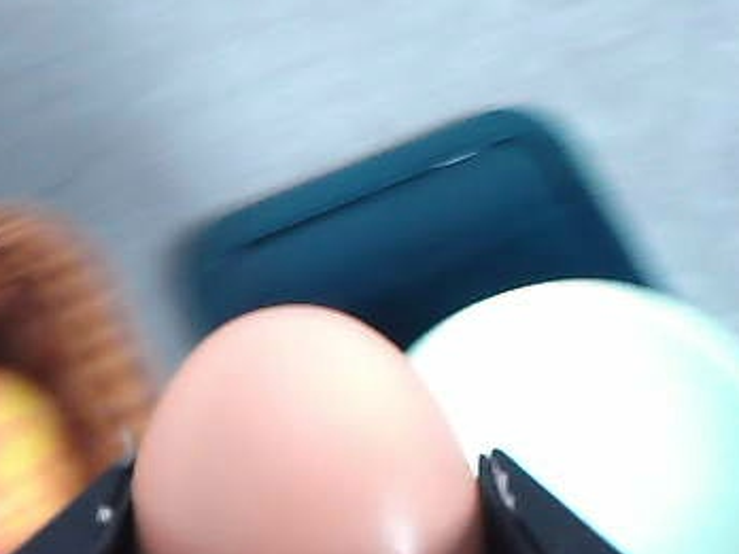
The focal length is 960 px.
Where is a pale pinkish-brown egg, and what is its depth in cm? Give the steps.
Position in the image: (308, 514)
Edge pixels: (141, 545), (480, 529)
Apparent size = sqrt((480 - 141)**2 + (545 - 529)**2) = 339 px
True size ~ 3.8 cm
Distance from the camera = focal length * true size / apparent size = 960 * 3.8 / 339 = 10.8 cm
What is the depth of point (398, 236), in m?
0.360
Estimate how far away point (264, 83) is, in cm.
38.0
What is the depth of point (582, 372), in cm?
32.4
